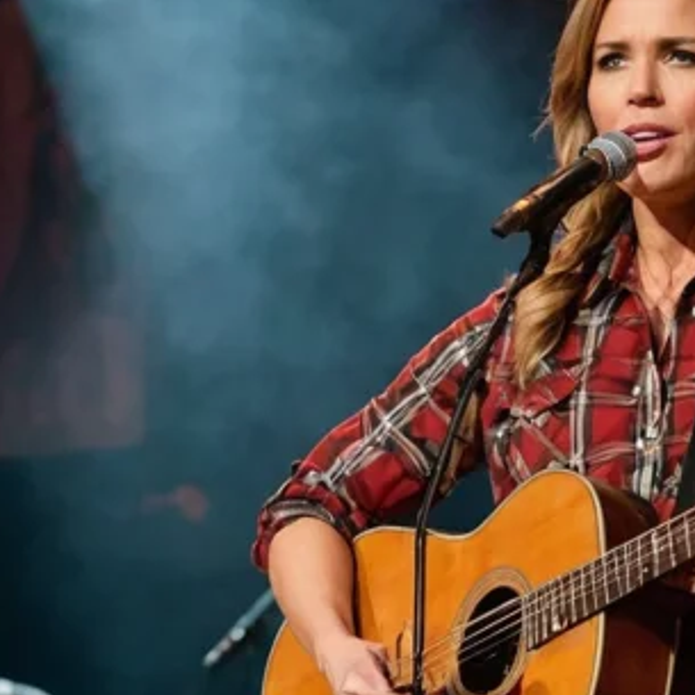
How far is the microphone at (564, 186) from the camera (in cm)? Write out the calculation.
Edge pixels: (502, 239), (629, 136)
Physical size across the line of sight ≈ 16.4 cm
Size in pixels = √((629 - 502)² + (239 - 136)²) = 164 px
Focal length ≈ 3140 px
Depth = focal length · physical size / size in pixels = 3140 · 16.4 / 164 = 314.0 cm
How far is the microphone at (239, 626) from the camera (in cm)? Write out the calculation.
Edge pixels: (273, 596), (203, 670)
Physical size across the line of sight ≈ 21.0 cm
Size in pixels = √((273 - 203)² + (670 - 596)²) = 102 px
Depth = focal length · physical size / size in pixels = 3140 · 21.0 / 102 = 646.5 cm
